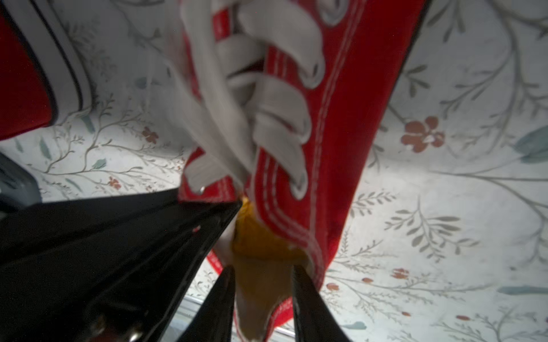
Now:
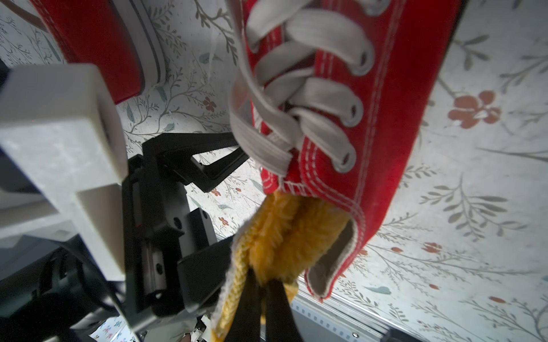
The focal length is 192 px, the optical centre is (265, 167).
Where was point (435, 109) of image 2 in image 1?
[388, 134]
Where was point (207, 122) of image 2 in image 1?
[148, 156]
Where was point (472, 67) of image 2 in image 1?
[416, 94]
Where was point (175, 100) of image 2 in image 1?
[106, 131]
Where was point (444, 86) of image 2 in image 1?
[394, 113]
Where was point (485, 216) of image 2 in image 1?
[443, 236]
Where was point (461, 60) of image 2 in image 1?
[406, 87]
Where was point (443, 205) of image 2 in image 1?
[405, 229]
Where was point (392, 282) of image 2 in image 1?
[367, 316]
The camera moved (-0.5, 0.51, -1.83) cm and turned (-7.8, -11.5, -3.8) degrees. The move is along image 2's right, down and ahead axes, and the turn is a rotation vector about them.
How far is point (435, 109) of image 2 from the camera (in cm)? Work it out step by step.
Match in image 1: (388, 134)
Lens distortion: small
Without the rotation = (388, 134) rotated by (7.8, 11.5, 3.8) degrees = (461, 109)
Disparity in x = 461 - 435 = 26 px
Pixels from centre = 461 - 265 = 196 px
Depth = (focal length * move right - pixels from centre * move ahead) / disparity = (192 * (-0.5) - 196 * (-1.83)) / 26 = (-96 - (-358.68)) / 26 = 262.68 / 26 = 10.1 cm
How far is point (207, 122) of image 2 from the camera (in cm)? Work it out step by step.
Match in image 1: (148, 156)
Lens distortion: small
Without the rotation = (148, 156) rotated by (7.8, 11.5, 3.8) degrees = (196, 126)
Disparity in x = 196 - 207 = -11 px
Pixels from centre = 196 - 265 = -69 px
Depth = (focal length * move right - pixels from centre * move ahead) / disparity = (192 * (-0.5) - (-69) * (-1.83)) / (-11) = (-96 - 126.27) / (-11) = -222.27 / (-11) = 20.2 cm
